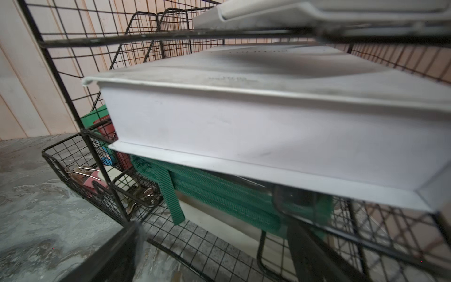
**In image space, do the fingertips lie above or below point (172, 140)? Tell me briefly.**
The fingertips appear below point (172, 140) in the image.

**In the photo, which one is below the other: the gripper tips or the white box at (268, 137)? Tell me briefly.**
The gripper tips appear below the white box at (268, 137) in the photo.

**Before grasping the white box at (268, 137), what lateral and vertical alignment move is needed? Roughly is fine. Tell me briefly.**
Approximately 0.02 meters right and 0.05 meters up.

